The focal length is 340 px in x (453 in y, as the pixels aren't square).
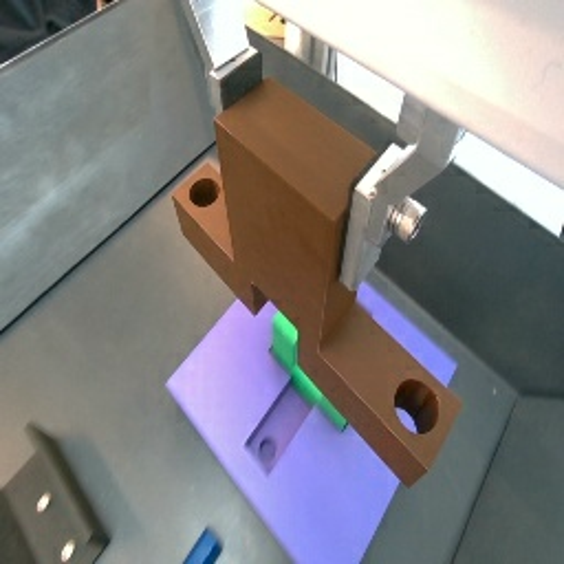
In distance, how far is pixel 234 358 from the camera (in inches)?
15.18

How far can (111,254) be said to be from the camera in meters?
0.509

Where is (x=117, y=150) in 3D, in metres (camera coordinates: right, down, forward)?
(-0.239, -0.149, 0.517)

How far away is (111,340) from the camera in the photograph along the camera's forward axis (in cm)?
45.2

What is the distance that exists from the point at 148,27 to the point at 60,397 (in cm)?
42.6

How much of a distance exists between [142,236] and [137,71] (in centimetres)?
19.3

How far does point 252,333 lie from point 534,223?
1.010ft

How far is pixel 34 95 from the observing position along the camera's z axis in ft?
1.510

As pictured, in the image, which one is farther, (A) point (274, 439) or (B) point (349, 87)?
(B) point (349, 87)

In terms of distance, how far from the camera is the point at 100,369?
436 mm

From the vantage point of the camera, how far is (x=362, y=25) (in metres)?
0.074

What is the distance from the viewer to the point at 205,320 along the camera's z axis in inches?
18.27

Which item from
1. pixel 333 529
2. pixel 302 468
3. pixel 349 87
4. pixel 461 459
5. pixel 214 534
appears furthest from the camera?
pixel 349 87

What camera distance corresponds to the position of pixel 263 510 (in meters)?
0.322

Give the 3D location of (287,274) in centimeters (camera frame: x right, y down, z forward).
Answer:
(0.5, -0.2, 14.7)

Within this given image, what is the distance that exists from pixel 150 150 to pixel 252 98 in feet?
1.507

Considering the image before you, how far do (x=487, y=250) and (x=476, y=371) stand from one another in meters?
0.125

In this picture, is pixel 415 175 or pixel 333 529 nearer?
pixel 415 175

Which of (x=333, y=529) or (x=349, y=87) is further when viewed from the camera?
(x=349, y=87)

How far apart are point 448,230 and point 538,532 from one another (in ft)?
0.796

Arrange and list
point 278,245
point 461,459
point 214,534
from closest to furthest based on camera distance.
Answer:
point 278,245, point 214,534, point 461,459

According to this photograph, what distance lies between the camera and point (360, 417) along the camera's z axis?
167mm

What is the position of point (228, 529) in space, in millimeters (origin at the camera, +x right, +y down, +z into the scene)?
(-51, 198, 362)
